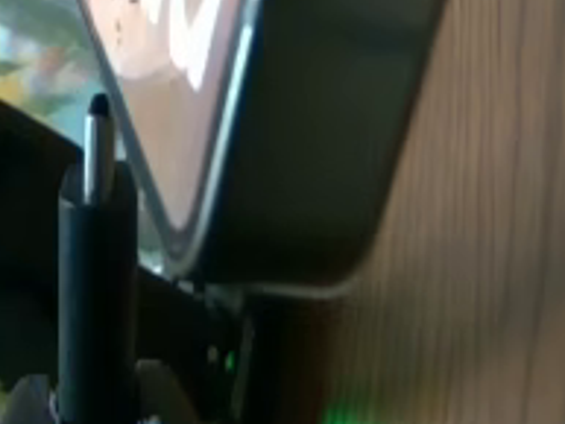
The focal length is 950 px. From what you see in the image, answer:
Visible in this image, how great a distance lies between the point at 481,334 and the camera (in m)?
0.371

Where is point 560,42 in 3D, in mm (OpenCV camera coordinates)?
(110, -71, 416)

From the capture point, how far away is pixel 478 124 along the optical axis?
1.404 feet

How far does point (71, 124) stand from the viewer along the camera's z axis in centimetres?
130.5

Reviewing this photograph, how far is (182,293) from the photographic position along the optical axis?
0.422 metres

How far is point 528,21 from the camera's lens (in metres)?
0.438

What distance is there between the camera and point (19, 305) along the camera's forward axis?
34.1 cm

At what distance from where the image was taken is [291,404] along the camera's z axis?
0.428m

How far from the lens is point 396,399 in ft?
1.264

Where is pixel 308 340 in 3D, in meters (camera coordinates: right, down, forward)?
(0.009, 0.056, 0.441)

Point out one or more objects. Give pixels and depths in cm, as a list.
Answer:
- connector (92, 238): 8.9 cm
